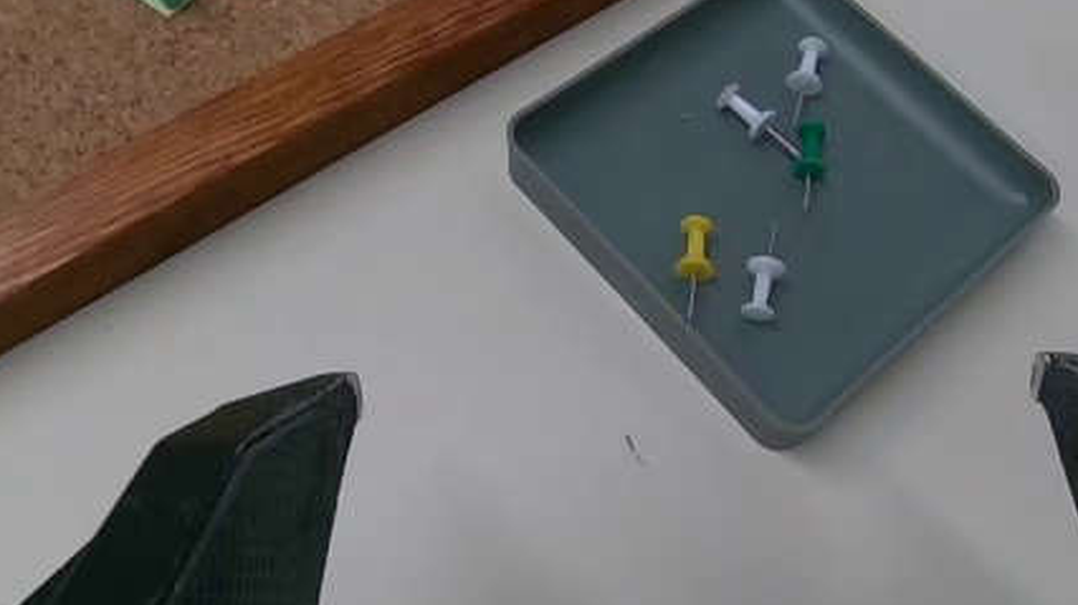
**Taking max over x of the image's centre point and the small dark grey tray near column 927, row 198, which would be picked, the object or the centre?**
The object

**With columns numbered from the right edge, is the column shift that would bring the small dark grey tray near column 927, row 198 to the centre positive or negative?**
Positive

